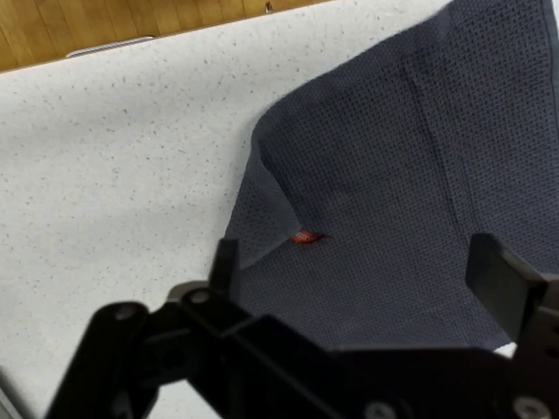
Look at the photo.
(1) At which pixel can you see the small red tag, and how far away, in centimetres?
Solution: (306, 237), 39.3 centimeters
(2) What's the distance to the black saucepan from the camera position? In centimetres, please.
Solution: not in frame
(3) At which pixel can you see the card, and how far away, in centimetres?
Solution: card not found
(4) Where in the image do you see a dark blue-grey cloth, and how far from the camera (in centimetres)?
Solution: (397, 174), 36.6 centimeters
